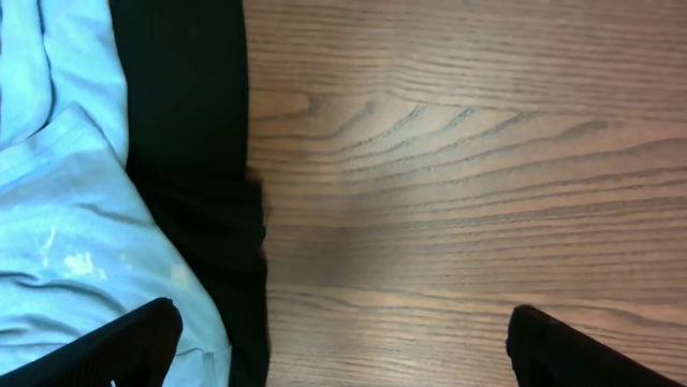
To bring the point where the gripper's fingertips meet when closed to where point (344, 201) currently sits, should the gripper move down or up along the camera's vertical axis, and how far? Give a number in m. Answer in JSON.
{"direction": "up", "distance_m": 0.029}

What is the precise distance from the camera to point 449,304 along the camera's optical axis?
0.235 metres

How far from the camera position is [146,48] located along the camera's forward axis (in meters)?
0.198

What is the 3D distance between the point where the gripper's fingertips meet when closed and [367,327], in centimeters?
15.4

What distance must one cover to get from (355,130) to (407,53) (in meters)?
0.056

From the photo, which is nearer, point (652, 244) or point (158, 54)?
point (158, 54)

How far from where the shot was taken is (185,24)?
19.7 centimetres

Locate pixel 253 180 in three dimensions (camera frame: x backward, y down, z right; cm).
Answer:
(-22.2, -0.9, -5.8)

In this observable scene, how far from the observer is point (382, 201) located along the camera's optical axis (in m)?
0.224

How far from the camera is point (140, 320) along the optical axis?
0.078m

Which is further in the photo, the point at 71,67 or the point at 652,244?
the point at 652,244

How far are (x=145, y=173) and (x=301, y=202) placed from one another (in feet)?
0.308

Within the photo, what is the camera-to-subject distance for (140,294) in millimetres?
211

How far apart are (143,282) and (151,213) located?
0.043 m

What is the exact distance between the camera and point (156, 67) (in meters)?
0.200

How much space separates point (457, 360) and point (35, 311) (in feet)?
0.878

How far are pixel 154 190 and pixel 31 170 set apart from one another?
65mm

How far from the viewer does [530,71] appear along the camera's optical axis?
0.696 feet

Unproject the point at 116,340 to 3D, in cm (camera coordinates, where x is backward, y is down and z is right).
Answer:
(-7.0, 3.0, -4.6)

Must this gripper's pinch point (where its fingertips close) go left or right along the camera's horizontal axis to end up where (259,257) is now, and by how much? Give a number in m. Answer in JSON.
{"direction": "left", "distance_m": 0.054}

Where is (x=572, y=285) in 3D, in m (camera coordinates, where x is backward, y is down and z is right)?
(-0.233, 0.061, 0.154)

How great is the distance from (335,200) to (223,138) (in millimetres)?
78

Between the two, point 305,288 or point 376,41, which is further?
point 305,288

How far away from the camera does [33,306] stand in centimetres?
20.2

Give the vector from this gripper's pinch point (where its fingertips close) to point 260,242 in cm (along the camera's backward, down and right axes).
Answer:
(-12.4, -0.4, -5.2)
